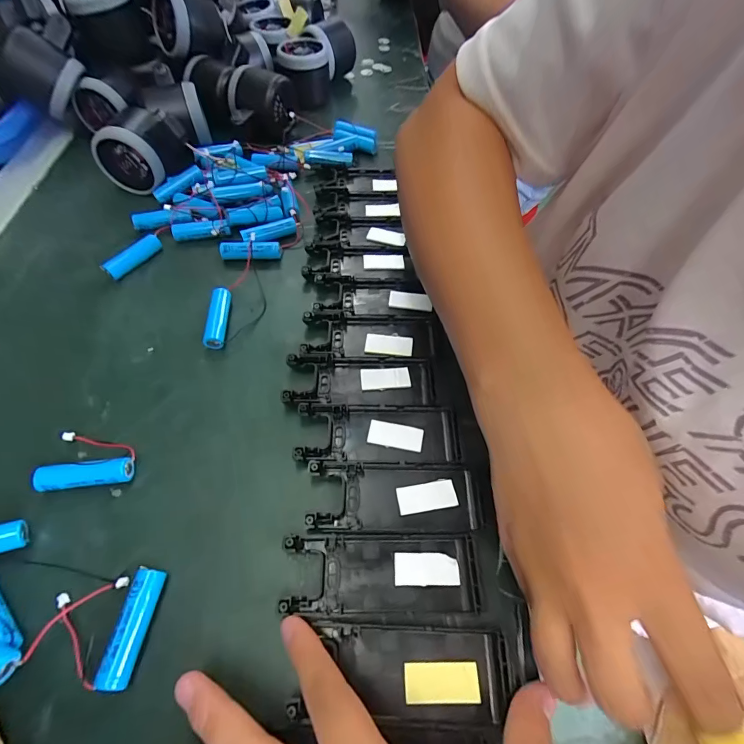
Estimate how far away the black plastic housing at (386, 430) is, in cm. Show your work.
Opposite edges: (293, 451), (460, 451)
Physical size ~ 10.6 cm
Apparent size = 460 - 293 = 167 px
Focal length ~ 390 px
Depth = focal length * physical size / apparent size = 390 * 10.6 / 167 = 24.8 cm
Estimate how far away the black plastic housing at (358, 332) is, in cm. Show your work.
Opposite edges: (302, 344), (434, 346)
Physical size ~ 9.8 cm
Apparent size = sqrt((434 - 302)**2 + (346 - 344)**2) = 132 px
Depth = focal length * physical size / apparent size = 390 * 9.8 / 132 = 29.0 cm
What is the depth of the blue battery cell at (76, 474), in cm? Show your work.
Opposite edges: (31, 481), (135, 469)
Physical size ~ 6.2 cm
Apparent size = sqrt((135 - 31)**2 + (481 - 469)**2) = 105 px
Depth = focal length * physical size / apparent size = 390 * 6.2 / 105 = 23.0 cm
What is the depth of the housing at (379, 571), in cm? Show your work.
Opposite edges: (278, 601), (480, 601)
Physical size ~ 10.7 cm
Apparent size = 480 - 278 = 202 px
Depth = focal length * physical size / apparent size = 390 * 10.7 / 202 = 20.7 cm
